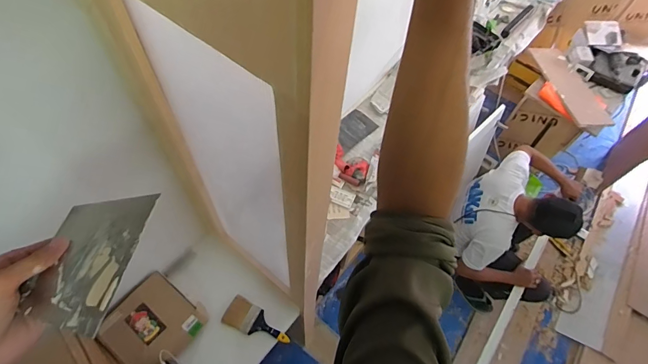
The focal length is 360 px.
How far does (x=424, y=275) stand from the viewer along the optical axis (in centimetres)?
29.3

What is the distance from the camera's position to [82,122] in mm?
928

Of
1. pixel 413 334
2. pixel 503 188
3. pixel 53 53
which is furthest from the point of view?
pixel 503 188

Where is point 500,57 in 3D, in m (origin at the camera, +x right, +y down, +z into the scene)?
(1.013, -0.712, 2.087)

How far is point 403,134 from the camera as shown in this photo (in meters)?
0.311

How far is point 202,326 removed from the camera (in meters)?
1.297

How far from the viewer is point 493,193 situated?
69.13 inches

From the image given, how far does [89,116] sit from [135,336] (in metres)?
0.762

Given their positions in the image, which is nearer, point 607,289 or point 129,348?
point 129,348

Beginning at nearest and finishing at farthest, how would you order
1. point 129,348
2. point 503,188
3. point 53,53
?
point 53,53 → point 129,348 → point 503,188

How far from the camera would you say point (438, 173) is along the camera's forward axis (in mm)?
310

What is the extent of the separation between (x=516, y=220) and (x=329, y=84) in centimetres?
156.0

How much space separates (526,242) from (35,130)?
9.012 ft

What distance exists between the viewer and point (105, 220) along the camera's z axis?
377mm

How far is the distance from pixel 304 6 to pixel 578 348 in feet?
9.091

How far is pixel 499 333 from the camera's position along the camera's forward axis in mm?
1926

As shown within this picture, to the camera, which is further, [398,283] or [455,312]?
[455,312]

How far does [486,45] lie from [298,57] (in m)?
2.116

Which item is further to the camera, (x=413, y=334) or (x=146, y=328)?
(x=146, y=328)

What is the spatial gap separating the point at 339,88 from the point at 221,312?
3.926 ft

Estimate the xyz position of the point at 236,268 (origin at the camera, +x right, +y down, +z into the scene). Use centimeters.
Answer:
(-34.3, 33.9, 142.6)

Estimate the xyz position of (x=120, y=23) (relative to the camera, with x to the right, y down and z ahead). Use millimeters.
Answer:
(-360, -281, 643)

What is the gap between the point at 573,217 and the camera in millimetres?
1539
